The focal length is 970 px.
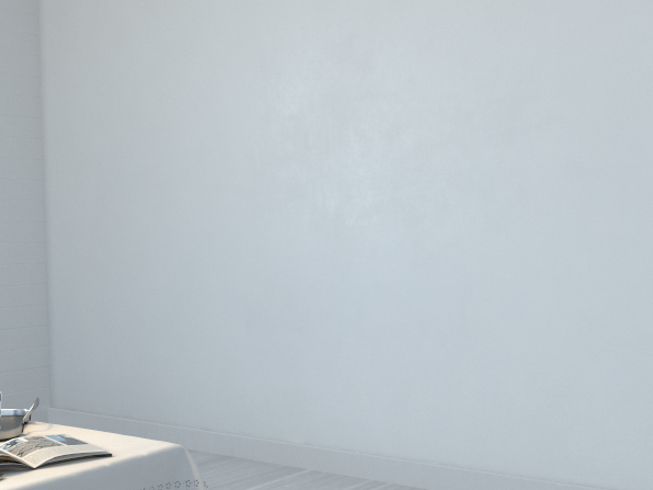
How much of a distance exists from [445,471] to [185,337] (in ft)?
6.24

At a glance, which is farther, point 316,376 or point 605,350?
point 316,376

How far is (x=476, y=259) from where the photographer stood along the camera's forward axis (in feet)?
15.6

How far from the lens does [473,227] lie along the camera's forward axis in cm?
477

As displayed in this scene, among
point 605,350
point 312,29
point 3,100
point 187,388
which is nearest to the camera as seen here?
point 605,350

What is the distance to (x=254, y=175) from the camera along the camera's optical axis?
5595mm

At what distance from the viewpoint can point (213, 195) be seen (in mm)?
5797

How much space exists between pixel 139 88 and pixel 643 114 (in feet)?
10.5

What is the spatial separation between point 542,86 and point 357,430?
2.01 m

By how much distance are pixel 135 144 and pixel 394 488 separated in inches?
108

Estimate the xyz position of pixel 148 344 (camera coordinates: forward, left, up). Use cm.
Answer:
(617, 114, -64)

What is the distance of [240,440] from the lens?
5.67 meters

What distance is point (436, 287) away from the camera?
490 centimetres

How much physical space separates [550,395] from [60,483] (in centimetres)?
283

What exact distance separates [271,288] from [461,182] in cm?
134

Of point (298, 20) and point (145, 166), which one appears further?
point (145, 166)

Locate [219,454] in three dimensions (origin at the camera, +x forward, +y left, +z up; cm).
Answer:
(578, 64, -125)

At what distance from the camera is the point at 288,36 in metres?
5.42

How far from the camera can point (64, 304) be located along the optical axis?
21.9ft

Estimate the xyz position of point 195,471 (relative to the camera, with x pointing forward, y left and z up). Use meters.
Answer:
(2.58, 0.35, -0.61)

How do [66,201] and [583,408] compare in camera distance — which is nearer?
[583,408]

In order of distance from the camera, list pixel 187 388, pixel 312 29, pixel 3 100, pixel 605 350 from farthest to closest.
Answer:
pixel 3 100 > pixel 187 388 > pixel 312 29 > pixel 605 350

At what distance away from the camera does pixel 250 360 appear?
18.5 ft
